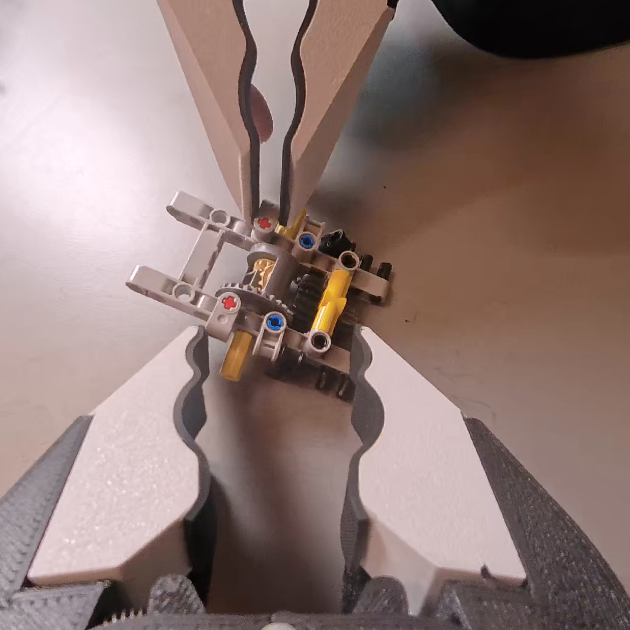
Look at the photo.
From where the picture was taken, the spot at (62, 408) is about 147 millimetres away.
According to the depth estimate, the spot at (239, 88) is 127 millimetres from the camera.
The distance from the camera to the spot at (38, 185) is 193 millimetres.
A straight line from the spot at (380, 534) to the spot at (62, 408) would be 136 millimetres long.
